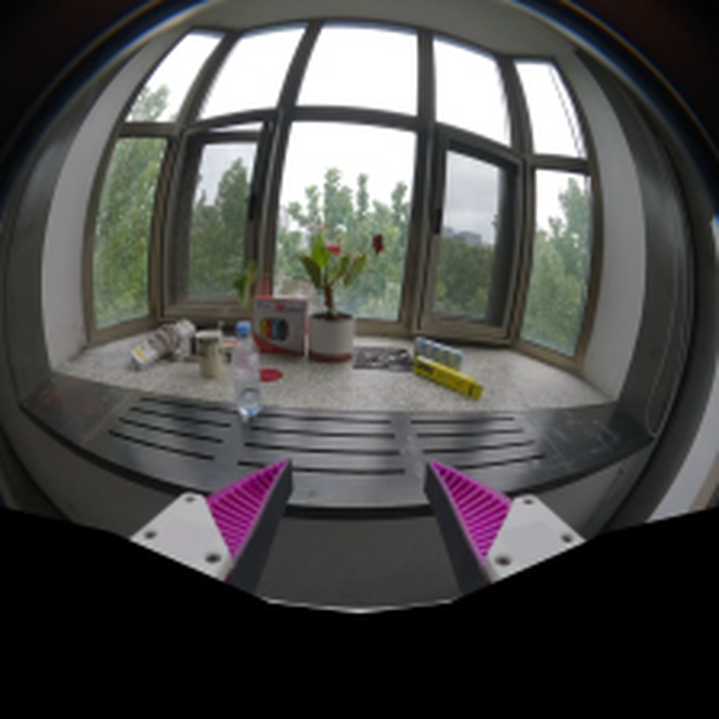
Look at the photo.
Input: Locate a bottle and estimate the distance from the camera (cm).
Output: (248, 377), 58 cm
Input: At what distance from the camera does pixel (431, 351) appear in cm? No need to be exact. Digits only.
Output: 102
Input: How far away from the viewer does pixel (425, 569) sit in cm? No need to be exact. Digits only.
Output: 37
